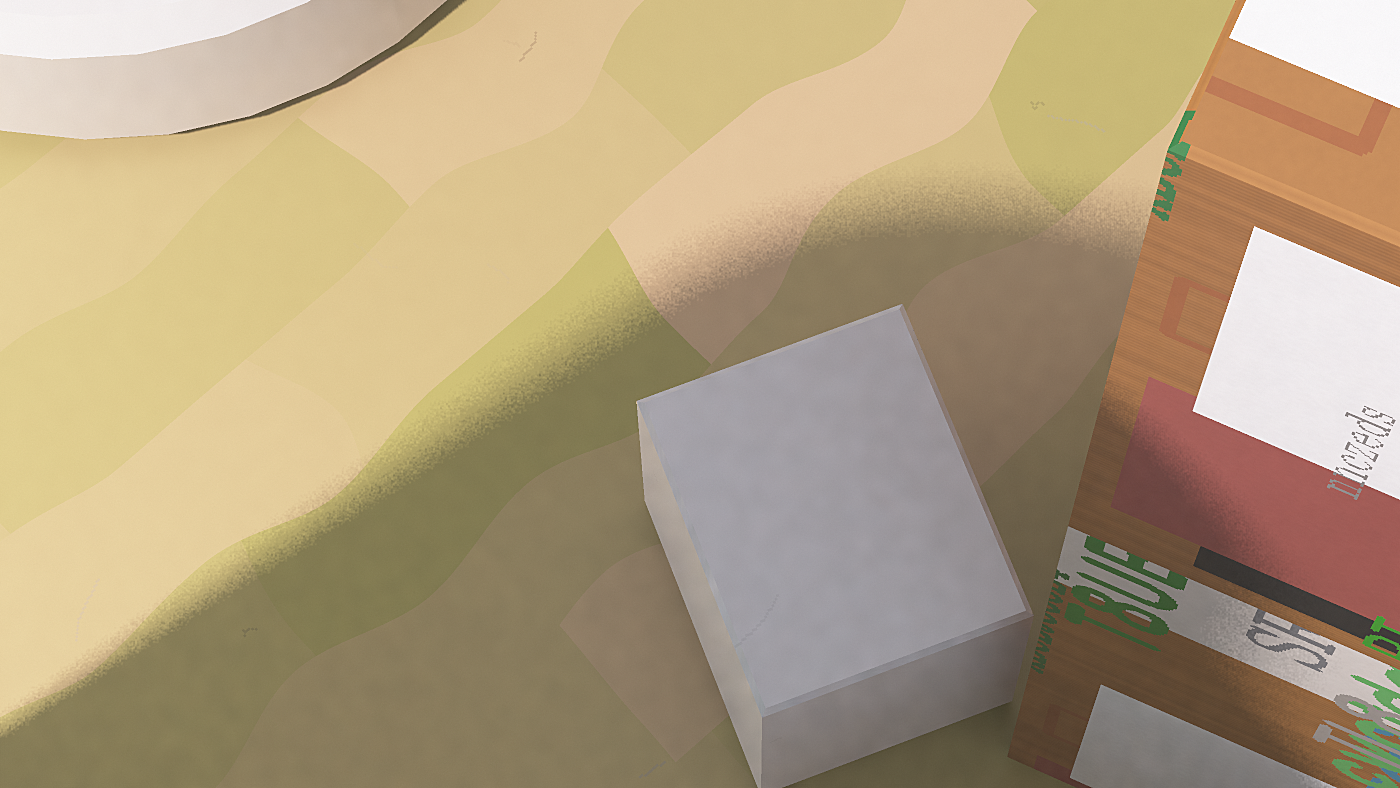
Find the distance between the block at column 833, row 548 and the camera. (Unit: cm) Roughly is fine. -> about 48 cm
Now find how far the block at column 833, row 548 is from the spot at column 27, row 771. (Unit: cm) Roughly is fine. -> about 11 cm
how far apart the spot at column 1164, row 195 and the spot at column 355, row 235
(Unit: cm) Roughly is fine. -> about 23 cm
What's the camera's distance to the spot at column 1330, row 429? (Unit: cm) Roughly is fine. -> about 36 cm
